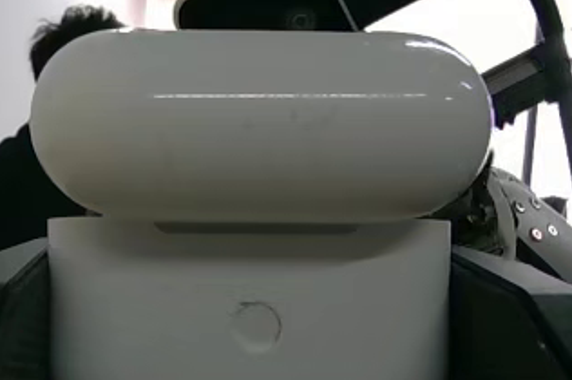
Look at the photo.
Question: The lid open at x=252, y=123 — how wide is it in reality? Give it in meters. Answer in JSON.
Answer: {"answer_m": 0.021}

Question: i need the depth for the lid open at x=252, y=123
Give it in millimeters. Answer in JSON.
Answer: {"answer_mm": 75}

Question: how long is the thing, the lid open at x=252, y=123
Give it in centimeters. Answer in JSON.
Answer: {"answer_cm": 5.1}

